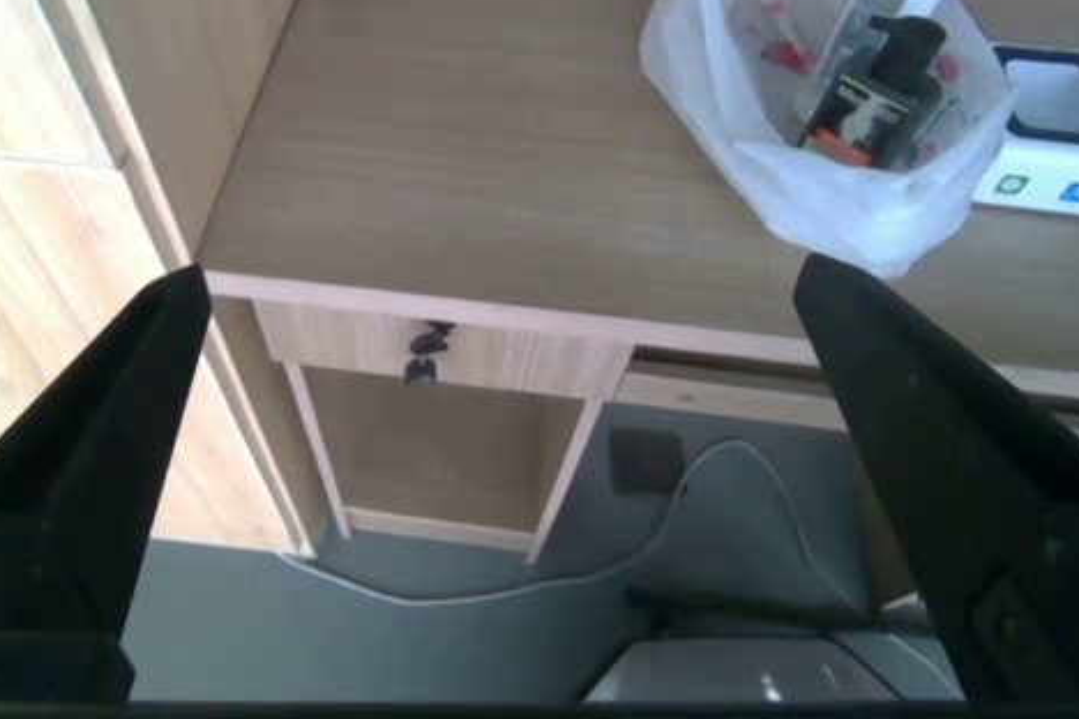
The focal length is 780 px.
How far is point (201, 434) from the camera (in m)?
0.697
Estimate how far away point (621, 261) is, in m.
0.512
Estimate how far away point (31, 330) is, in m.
0.573
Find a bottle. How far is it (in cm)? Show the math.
Position in the image: (881, 97)
Endpoints: (840, 67), (925, 118)
Size in the image = sqrt((925 - 840)^2 + (118 - 67)^2) = 99 px
True size: about 5.9 cm
Depth = focal length * true size / size in the image = 780 * 5.9 / 99 = 46.5 cm
